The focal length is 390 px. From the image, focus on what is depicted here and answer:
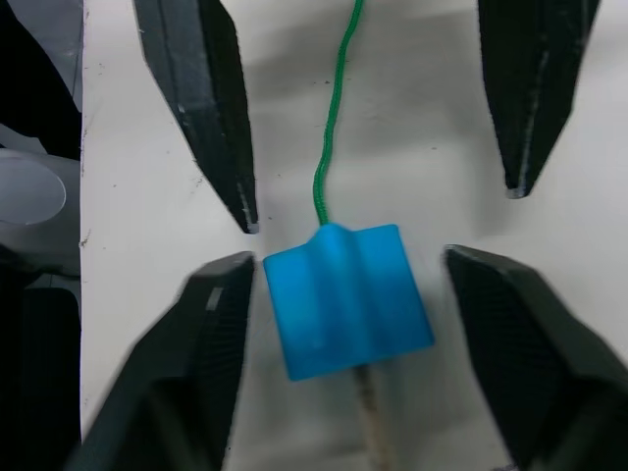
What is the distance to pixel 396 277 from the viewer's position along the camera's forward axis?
0.305ft

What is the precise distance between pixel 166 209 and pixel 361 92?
0.242ft

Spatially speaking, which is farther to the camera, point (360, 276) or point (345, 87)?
point (345, 87)

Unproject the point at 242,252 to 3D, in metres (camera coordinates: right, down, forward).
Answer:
(-0.020, 0.006, 0.109)

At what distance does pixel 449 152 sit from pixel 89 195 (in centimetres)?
11.6

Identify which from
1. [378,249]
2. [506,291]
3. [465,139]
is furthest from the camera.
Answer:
[465,139]

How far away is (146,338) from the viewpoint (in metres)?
0.067

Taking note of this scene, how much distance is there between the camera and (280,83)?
0.434 feet

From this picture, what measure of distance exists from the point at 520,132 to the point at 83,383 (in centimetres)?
12.6

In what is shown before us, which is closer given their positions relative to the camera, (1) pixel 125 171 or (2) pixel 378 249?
(2) pixel 378 249

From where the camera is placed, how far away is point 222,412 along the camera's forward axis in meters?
0.074

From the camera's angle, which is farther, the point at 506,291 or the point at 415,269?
the point at 415,269

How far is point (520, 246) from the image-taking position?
10.5 cm

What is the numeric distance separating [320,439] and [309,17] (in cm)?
13.9

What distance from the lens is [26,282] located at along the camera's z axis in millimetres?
299

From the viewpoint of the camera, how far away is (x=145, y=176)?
4.93 inches

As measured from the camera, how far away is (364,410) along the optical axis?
94mm

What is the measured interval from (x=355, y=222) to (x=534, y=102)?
5.3 centimetres

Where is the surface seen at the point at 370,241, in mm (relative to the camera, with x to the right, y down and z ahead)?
(14, 2, 96)

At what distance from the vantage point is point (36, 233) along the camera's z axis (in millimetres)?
274

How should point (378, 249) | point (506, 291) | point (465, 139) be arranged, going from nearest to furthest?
point (506, 291) → point (378, 249) → point (465, 139)

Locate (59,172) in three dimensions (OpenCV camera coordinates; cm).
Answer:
(-19.7, -4.6, 29.4)

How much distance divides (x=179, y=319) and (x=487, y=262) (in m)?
0.066
